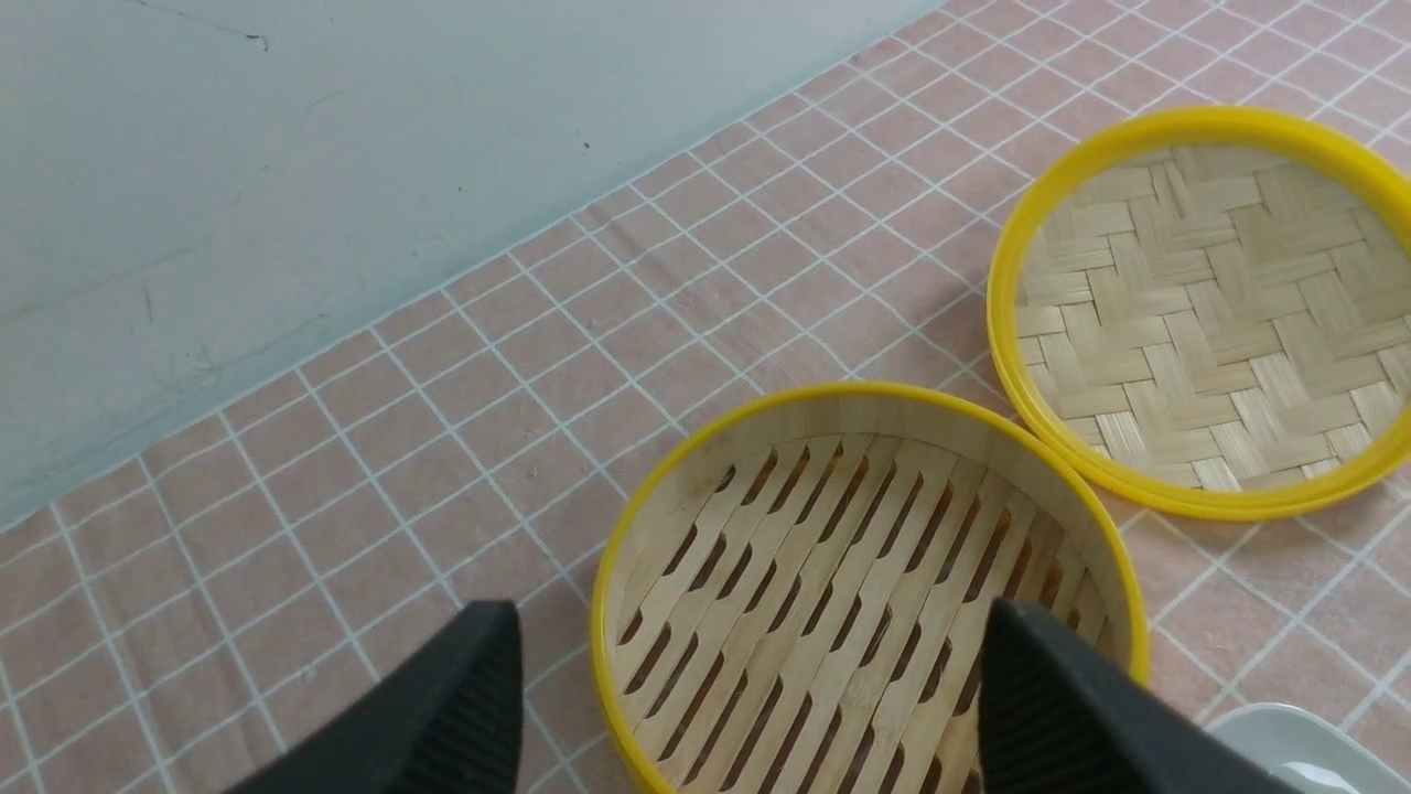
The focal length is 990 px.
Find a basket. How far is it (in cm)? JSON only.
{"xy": [882, 394], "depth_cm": 48.7}
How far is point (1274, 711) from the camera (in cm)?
42.5
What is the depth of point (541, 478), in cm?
54.0
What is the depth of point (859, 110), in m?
0.713
